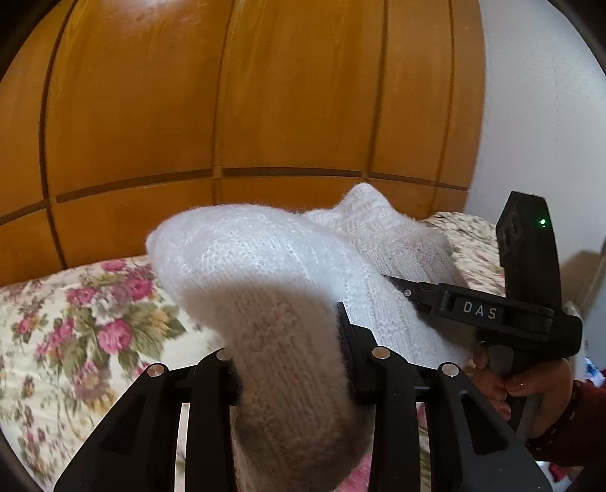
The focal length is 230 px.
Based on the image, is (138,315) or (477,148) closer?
(138,315)

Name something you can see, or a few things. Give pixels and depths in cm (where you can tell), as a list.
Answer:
- flowered bed cover (76, 322)
- white knitted garment (264, 273): 10.3 cm
- white wall (537, 132)
- wooden panelled wardrobe (246, 94): 36.0 cm

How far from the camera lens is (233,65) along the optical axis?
1.038 feet

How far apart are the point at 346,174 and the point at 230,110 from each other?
0.320 metres

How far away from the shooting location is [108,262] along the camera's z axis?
1.080ft

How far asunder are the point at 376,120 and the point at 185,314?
59.5 cm

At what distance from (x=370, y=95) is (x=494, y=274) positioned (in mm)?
556

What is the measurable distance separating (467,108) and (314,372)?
110.3 cm

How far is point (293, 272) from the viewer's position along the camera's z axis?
109 millimetres

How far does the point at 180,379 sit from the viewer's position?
0.230 ft

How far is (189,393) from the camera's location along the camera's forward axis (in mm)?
65

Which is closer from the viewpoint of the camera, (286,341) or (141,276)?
(286,341)

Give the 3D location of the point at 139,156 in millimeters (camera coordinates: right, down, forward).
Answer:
(-297, -175, 322)

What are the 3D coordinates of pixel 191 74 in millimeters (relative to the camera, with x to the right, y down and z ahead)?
(-201, -320, 292)

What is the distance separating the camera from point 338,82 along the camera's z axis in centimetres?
42.0

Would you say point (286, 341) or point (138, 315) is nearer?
point (286, 341)

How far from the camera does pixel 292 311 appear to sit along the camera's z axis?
0.309ft

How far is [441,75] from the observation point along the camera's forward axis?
20.31 inches
